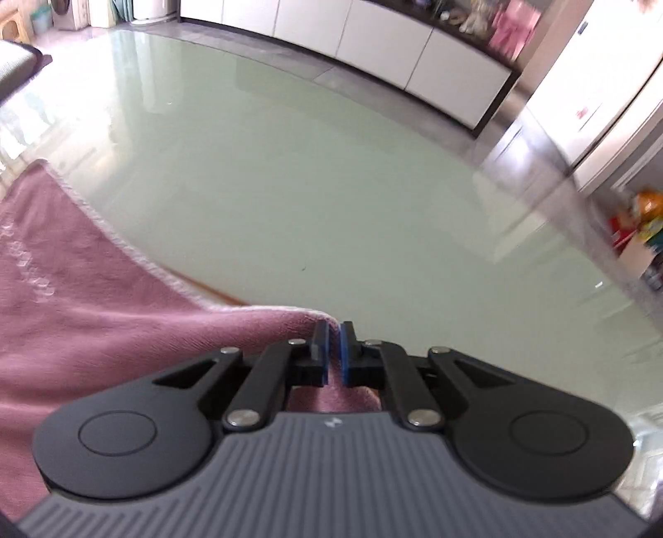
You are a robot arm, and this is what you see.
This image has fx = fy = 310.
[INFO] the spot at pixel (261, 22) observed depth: 1.261 meters
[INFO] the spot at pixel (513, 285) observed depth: 0.177 meters
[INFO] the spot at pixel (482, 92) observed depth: 1.131 meters
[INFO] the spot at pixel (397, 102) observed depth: 1.189 meters
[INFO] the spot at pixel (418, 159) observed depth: 0.212 meters
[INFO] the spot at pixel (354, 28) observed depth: 1.144 meters
